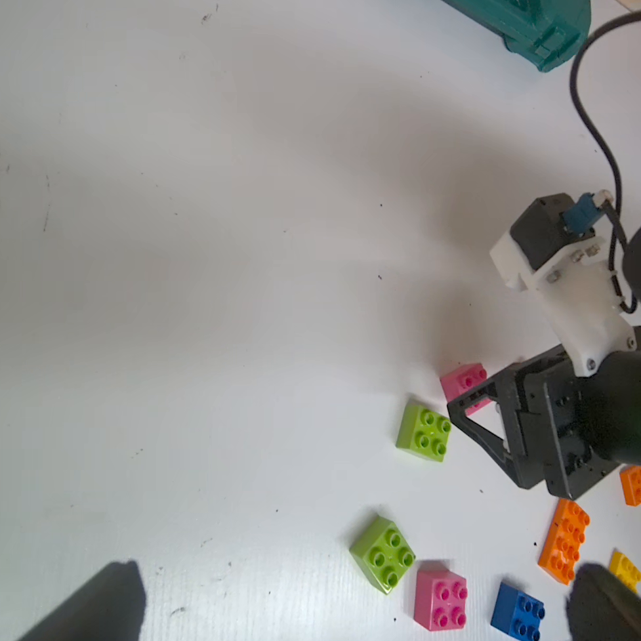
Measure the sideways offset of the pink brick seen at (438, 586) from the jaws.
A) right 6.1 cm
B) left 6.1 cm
A) right 6.1 cm

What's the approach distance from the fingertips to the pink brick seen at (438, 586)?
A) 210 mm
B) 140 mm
B) 140 mm

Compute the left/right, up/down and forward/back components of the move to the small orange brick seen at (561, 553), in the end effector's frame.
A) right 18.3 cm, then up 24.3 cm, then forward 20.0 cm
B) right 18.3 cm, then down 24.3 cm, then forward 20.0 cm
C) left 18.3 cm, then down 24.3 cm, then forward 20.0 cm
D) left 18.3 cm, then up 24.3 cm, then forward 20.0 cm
B) right 18.3 cm, then down 24.3 cm, then forward 20.0 cm

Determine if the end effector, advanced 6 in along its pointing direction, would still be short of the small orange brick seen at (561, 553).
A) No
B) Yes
B) Yes

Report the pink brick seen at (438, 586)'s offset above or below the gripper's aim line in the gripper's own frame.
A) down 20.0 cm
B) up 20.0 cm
A) down 20.0 cm

